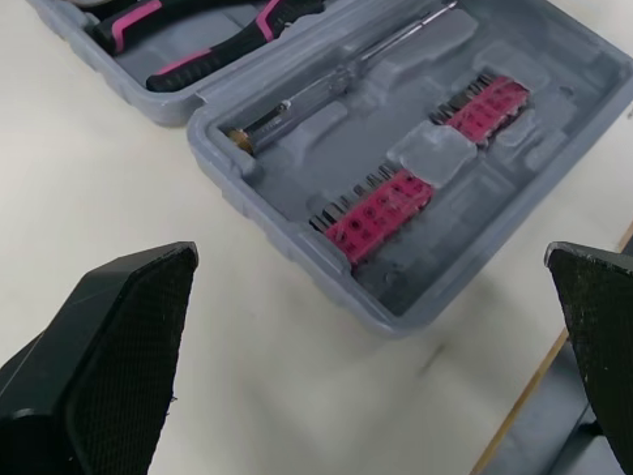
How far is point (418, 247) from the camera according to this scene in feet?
0.641

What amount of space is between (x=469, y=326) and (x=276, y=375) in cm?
7.2

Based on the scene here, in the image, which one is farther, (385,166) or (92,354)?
(385,166)

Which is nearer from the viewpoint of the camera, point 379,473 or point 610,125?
point 379,473

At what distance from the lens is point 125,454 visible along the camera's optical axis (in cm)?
7.0

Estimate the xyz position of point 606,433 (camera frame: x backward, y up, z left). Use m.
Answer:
(-0.081, -0.031, -0.046)

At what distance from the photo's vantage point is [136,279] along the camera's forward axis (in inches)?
2.95

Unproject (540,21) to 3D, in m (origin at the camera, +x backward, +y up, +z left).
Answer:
(-0.258, 0.112, -0.117)

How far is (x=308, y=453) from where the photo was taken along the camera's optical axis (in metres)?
0.161

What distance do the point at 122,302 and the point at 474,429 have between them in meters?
0.139

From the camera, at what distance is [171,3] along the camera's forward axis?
0.231 meters

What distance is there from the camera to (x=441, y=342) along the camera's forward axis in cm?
18.3

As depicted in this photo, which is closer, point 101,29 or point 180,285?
point 180,285

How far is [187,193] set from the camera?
0.199 metres

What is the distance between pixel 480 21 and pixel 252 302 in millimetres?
190

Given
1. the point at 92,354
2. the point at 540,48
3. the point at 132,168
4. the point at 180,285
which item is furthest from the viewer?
the point at 540,48

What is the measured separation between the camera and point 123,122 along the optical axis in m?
0.212

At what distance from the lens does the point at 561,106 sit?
237 mm

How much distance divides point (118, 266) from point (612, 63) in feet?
0.861

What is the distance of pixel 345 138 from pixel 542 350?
0.372 feet

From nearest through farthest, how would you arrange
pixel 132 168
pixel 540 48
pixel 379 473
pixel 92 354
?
pixel 92 354 → pixel 379 473 → pixel 132 168 → pixel 540 48

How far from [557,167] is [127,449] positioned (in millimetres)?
200

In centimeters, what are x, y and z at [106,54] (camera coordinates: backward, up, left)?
(-21.3, 7.7, 8.8)
